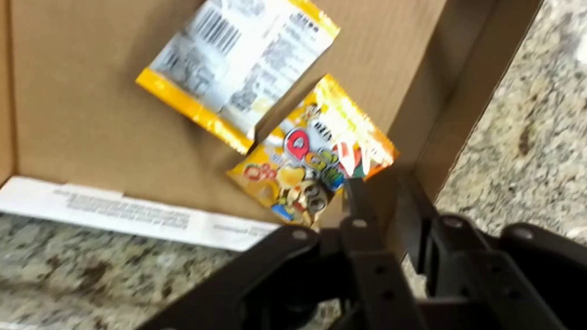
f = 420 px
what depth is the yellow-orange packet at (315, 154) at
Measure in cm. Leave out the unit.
33.0

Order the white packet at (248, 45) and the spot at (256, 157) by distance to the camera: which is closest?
white packet at (248, 45)

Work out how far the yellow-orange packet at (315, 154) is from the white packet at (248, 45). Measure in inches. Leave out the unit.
3.9

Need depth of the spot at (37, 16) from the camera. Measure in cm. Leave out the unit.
28.2

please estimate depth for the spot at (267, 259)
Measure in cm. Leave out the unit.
11.4

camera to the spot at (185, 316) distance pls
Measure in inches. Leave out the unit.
3.6

